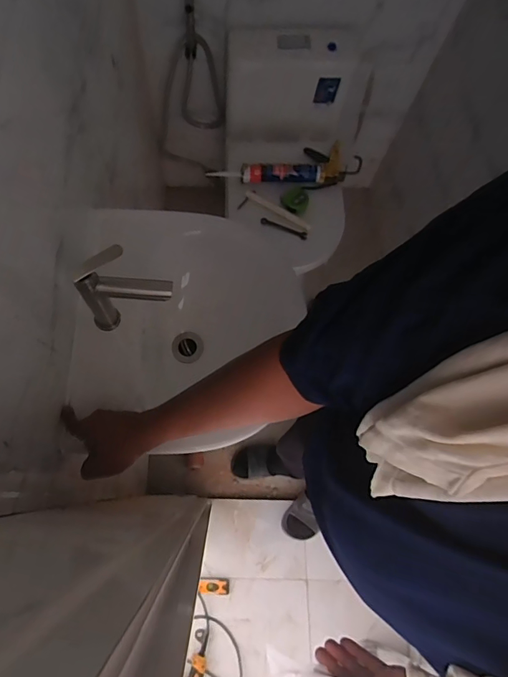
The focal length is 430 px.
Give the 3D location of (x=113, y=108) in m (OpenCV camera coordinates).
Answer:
(-0.497, -0.799, 1.437)

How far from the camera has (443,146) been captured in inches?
65.34

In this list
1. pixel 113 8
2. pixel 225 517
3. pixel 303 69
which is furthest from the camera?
pixel 225 517

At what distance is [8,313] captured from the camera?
50.4cm

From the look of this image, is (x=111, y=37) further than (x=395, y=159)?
No

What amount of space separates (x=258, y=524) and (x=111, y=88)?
1.511 meters

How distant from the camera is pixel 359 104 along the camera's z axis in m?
1.533

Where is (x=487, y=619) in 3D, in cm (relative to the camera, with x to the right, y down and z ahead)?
(14.4, 17.7, 28.8)

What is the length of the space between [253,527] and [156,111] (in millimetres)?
1473

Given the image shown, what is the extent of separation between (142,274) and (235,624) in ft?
3.824

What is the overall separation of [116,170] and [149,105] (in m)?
0.313

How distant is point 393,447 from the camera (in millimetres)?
285

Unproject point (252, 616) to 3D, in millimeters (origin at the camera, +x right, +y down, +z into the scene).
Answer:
(-14, 868, 1337)

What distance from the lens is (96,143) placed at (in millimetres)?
1564

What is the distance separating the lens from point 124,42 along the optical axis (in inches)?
47.71

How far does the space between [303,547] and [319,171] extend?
1177 mm

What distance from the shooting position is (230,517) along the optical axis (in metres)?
1.399

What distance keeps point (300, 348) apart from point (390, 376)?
0.118 meters

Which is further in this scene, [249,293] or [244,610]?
[244,610]

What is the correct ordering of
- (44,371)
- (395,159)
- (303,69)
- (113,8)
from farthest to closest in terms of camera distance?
(395,159), (303,69), (113,8), (44,371)

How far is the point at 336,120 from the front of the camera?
5.069ft

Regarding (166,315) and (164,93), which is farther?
(164,93)

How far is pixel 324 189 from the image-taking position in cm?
132.1
